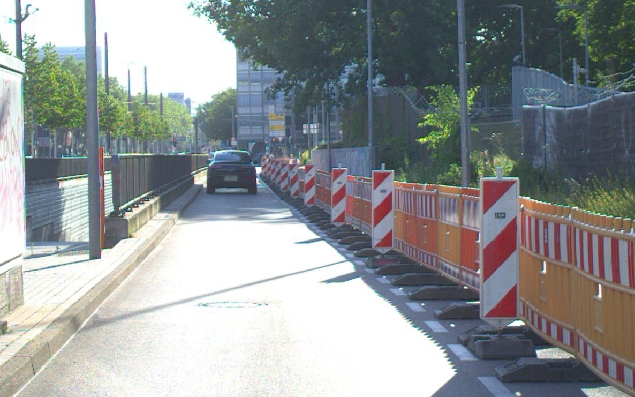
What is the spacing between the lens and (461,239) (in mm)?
19954

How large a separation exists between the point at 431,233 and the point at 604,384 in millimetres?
11273

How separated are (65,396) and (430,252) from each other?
1212 centimetres

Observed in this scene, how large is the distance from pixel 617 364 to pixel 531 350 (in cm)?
259

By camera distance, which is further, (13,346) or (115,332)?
(115,332)

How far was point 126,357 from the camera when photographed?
45.0 feet

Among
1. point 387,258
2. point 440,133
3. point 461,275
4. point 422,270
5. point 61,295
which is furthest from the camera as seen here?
point 440,133

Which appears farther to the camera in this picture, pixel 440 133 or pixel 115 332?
pixel 440 133

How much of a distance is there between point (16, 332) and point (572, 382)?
4.26m

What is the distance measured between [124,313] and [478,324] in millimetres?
3348

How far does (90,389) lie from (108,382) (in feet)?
1.38

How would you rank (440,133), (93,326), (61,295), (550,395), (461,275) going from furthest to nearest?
(440,133) → (461,275) → (61,295) → (93,326) → (550,395)

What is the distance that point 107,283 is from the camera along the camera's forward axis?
64.2 ft

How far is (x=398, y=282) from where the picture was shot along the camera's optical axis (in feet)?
71.3

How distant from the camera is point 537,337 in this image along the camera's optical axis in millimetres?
14143

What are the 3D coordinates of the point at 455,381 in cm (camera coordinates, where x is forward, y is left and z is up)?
(1246, -94, -123)

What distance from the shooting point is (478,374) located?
12722 mm

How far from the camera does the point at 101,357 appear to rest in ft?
44.8

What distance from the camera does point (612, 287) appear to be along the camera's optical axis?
10889 mm

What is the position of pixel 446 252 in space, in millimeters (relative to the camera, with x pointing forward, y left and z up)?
(21442, -1506, -630)

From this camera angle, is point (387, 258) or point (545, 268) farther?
point (387, 258)

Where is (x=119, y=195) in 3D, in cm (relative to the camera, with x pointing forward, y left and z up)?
(2852, 308, 5)

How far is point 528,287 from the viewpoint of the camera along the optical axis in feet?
44.4
